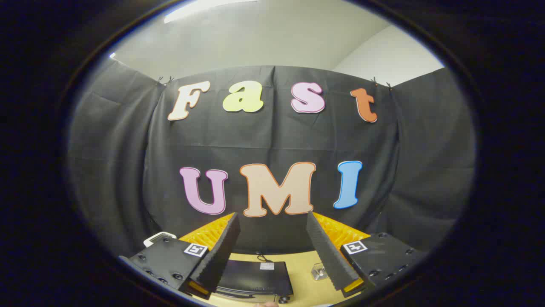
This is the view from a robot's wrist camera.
Could you check if point 257,196 is closer to the camera than 40 cm? -> No
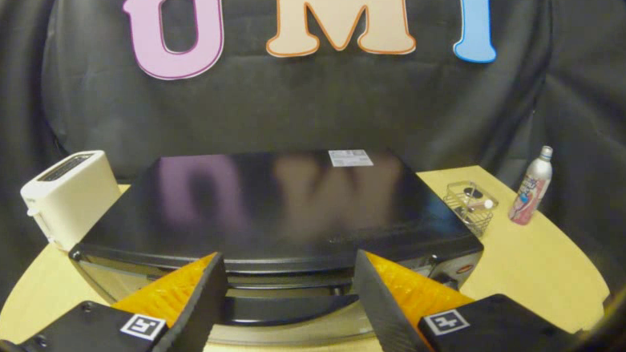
Could you check if the black toaster oven @ 277,204 is closer to the camera than 10 cm? -> No
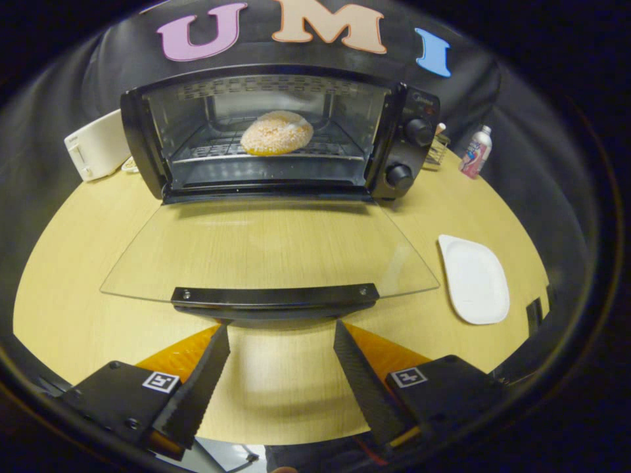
Could you check if point 163,361 is closer to the camera than 17 cm? -> Yes
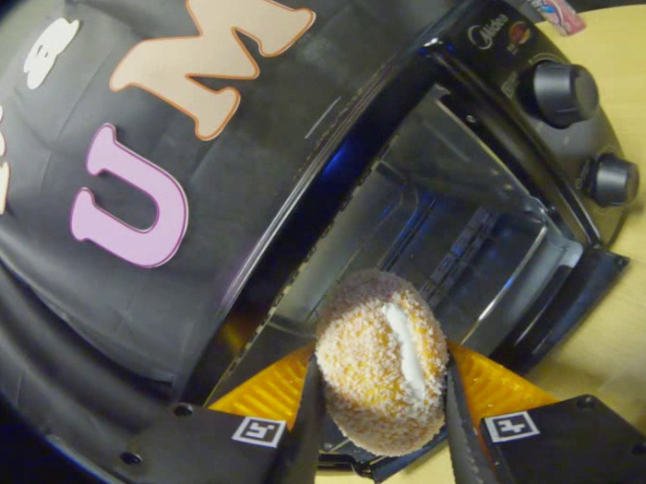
Could you check if point 509,100 is closer to the camera than 20 cm? -> Yes
